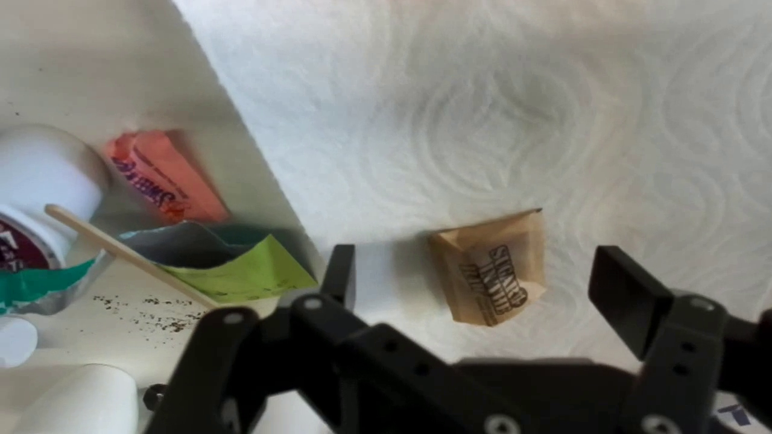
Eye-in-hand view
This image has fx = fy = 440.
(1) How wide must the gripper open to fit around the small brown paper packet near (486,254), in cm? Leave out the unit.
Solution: 4.3
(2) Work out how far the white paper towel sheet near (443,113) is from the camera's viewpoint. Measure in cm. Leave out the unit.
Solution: 14.6
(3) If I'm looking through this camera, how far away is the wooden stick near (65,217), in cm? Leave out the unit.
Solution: 13.4
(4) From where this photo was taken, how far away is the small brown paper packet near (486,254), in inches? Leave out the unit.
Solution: 6.8
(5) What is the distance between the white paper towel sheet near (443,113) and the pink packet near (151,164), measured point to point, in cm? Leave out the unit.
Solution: 10.6
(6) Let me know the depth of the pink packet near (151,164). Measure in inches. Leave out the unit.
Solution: 6.3
